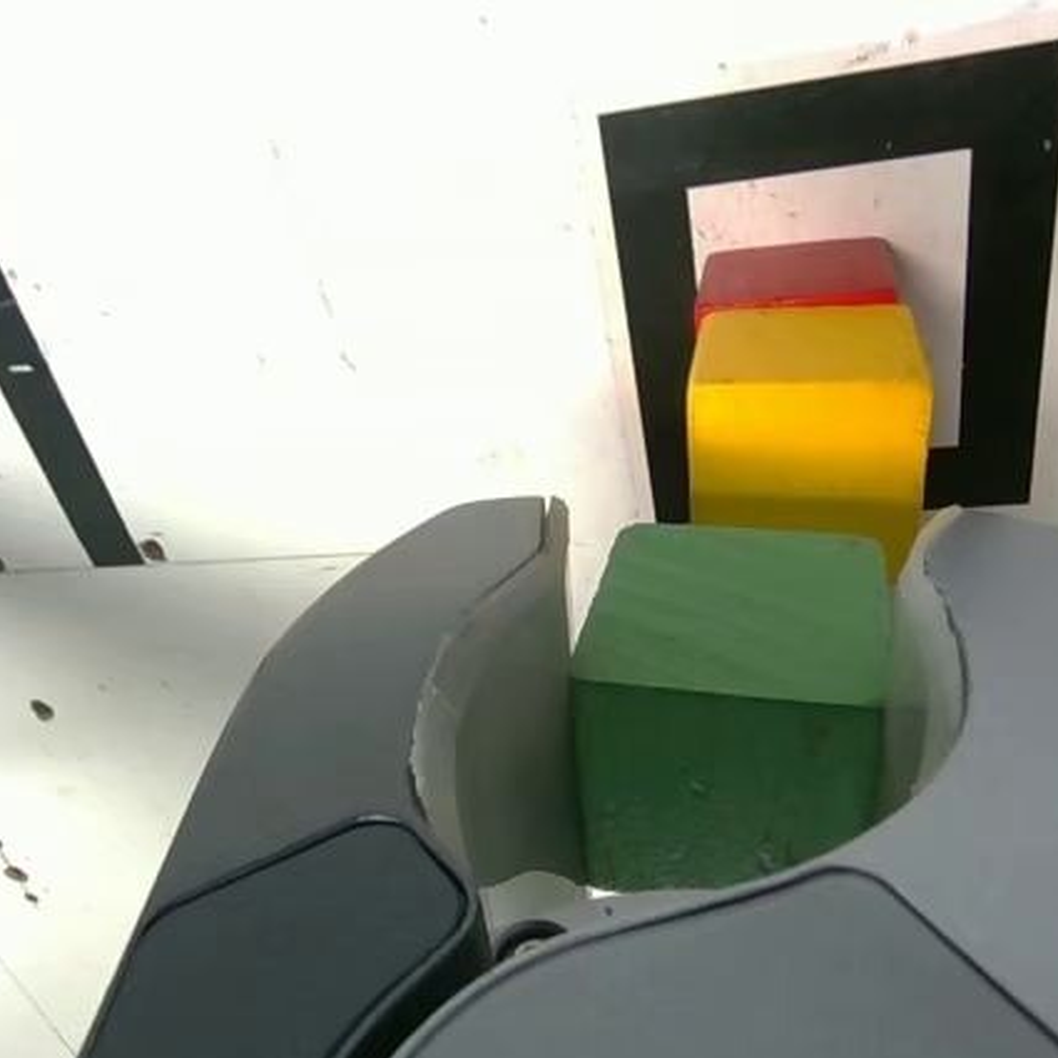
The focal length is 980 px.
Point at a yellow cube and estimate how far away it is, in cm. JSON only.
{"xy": [810, 404], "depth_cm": 16.0}
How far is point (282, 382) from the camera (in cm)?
26.9
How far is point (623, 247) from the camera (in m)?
0.232
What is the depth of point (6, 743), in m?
0.383
